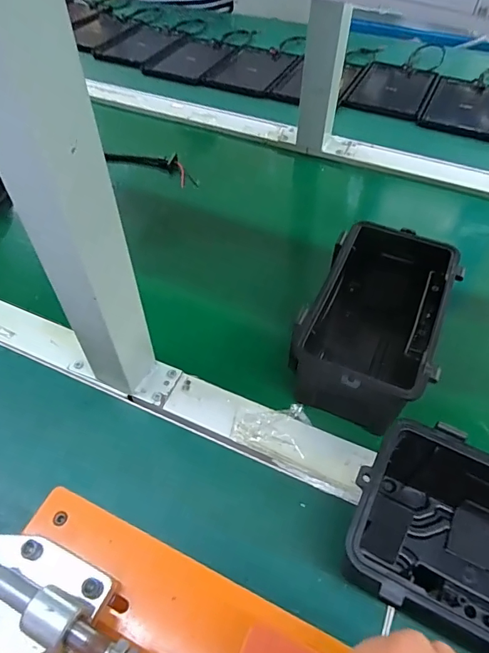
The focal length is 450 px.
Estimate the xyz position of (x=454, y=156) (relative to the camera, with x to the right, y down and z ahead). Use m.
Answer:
(0.296, -0.239, 0.634)

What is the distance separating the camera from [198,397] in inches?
15.46

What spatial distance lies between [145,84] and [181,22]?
0.835ft

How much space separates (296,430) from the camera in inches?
14.72

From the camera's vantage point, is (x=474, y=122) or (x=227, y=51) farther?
(x=227, y=51)

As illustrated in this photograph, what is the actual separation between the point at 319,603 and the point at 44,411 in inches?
10.50

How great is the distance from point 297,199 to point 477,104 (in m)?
0.306

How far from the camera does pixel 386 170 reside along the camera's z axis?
632mm

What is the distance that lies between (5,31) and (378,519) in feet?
1.160

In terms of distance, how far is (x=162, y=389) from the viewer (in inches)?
15.70

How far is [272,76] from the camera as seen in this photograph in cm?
75.1

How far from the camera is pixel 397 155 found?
632mm

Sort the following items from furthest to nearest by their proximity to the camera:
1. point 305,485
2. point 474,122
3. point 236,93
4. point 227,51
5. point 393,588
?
1. point 227,51
2. point 236,93
3. point 474,122
4. point 305,485
5. point 393,588

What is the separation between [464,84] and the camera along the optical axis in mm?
728

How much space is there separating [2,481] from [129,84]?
0.674 metres

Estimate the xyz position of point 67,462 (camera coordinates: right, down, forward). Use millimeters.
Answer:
(-146, 112, 372)

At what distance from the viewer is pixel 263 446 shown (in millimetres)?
367

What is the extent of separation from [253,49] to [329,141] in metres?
0.335

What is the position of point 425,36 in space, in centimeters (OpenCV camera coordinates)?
(35.1, -56.2, 87.4)

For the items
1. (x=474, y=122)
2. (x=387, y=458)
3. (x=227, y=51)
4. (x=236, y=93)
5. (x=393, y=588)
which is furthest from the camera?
(x=227, y=51)

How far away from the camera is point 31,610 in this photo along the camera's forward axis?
0.656 feet

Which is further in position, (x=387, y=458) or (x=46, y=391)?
(x=46, y=391)

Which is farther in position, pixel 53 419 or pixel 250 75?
pixel 250 75
